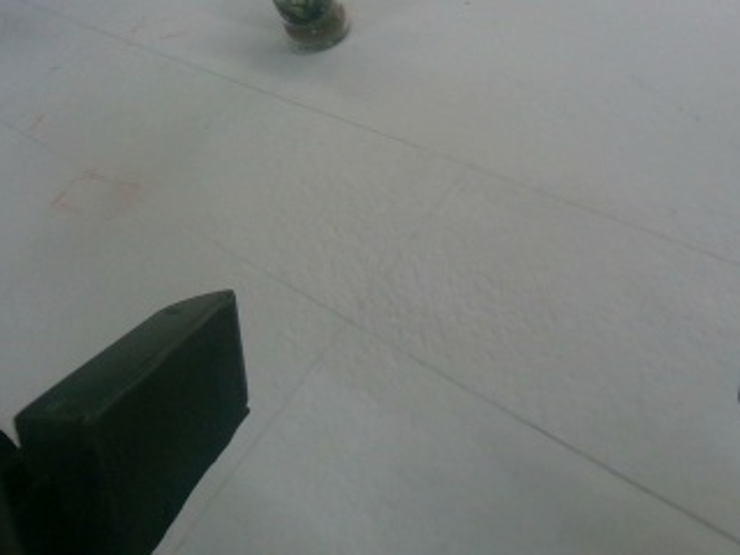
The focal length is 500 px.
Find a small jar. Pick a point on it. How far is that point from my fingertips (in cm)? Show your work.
Where the fingertips would meet: pixel (485, 306), depth ≈ 11.2 cm
Small jar: pixel (315, 24), depth ≈ 29.0 cm
Forward = object depth − fingertip depth = 29.0 − 11.2 = 17.8 cm
Right of the fingertips ≈ -8.4 cm
Down from the fingertips ≈ -15.3 cm
Total distance = √(forward² + right² + down²) = √(17.8² + (-8.4)² + (-15.3)²) = 24.9 cm
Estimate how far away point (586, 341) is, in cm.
18.4
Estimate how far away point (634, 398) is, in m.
0.170
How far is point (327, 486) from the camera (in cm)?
17.0
